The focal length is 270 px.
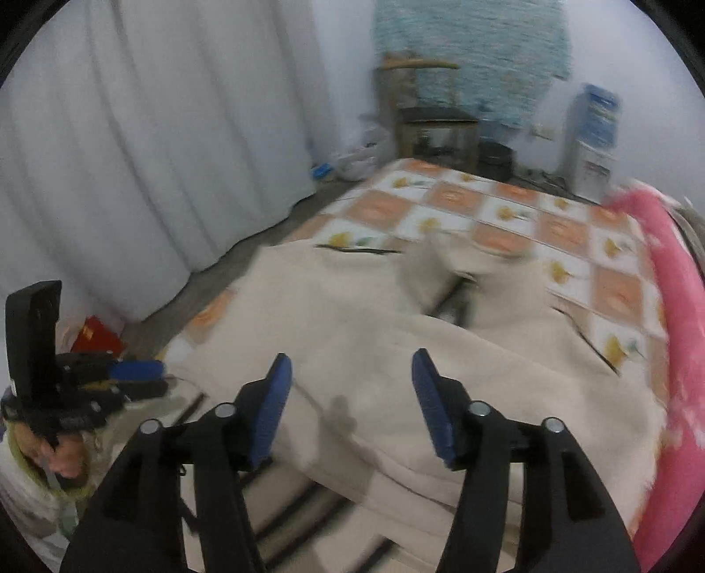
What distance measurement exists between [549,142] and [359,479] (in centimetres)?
203.1

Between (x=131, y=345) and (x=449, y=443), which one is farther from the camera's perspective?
(x=131, y=345)

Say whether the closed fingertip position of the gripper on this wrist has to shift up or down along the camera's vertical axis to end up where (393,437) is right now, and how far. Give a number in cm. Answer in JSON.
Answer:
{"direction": "down", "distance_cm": 7.7}

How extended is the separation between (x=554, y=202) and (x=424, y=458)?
1.596ft

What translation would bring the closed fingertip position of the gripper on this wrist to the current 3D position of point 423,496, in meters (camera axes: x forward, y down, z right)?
(0.022, 0.112, 0.052)

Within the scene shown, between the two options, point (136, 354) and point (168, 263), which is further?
point (168, 263)

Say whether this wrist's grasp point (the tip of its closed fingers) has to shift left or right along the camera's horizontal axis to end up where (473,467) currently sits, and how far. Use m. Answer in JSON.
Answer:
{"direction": "right", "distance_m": 0.031}

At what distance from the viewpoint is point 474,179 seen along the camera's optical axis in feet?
1.547

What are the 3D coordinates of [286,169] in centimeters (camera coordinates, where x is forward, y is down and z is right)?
(146.6, -71.3, -37.0)

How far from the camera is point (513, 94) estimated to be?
1.156 m

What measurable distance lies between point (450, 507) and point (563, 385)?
0.464 feet

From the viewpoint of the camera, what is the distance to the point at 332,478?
0.598 ft

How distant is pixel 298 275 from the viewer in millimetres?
328

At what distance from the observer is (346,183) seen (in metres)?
1.581

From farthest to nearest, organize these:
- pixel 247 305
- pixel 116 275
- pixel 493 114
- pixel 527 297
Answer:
pixel 493 114 > pixel 116 275 > pixel 247 305 > pixel 527 297

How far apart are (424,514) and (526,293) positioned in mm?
225

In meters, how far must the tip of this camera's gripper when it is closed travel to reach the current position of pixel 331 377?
0.111

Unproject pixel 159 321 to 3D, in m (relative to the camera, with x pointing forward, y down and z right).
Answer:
(1.066, 0.145, -0.907)

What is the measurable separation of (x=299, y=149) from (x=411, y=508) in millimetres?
1737

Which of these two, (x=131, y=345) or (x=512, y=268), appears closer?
(x=512, y=268)

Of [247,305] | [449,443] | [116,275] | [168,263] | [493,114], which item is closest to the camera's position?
[449,443]

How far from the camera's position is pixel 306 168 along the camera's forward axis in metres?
1.553

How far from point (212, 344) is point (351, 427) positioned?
0.601ft

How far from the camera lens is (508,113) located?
125.6 cm

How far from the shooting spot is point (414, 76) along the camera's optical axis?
53.50 inches

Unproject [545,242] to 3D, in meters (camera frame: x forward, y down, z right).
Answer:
(0.326, -0.072, 0.294)

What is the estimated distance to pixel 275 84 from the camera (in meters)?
1.190
